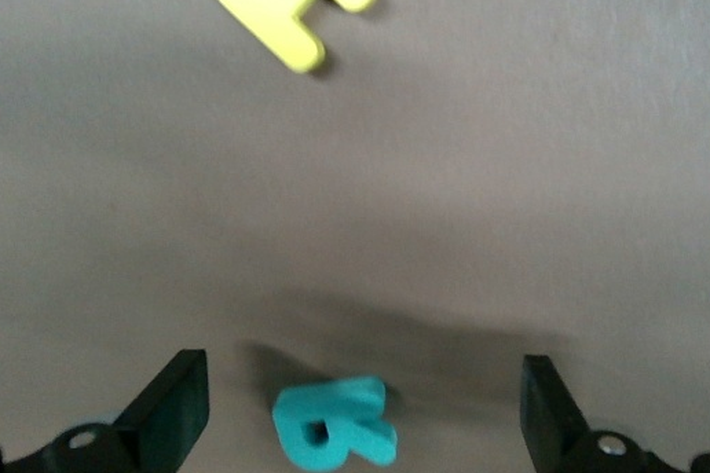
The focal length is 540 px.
Width-wise, the teal letter comes in at 0.032 m.
The photo places the teal letter at a depth of 0.156 m.
